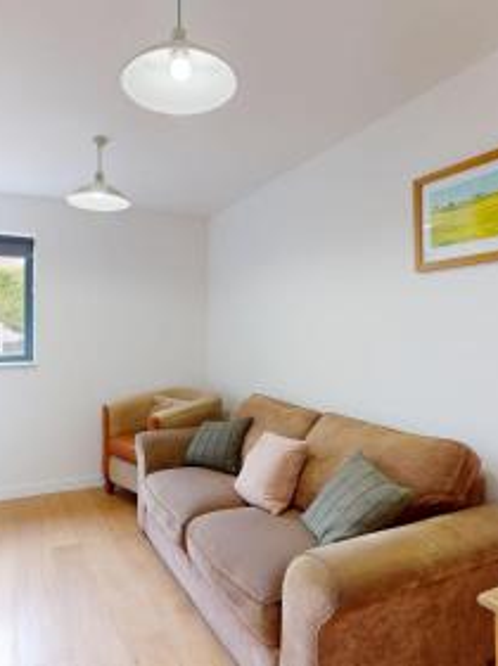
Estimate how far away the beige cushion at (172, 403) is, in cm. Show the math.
Edge pixels: (152, 409), (187, 401)
Actual size ~ 28.4 cm
Apparent size = sqrt((187 - 152)**2 + (409 - 401)**2) = 36 px
Focal length ~ 470 px
Distance from the camera = focal length * actual size / apparent size = 470 * 28.4 / 36 = 370.8 cm
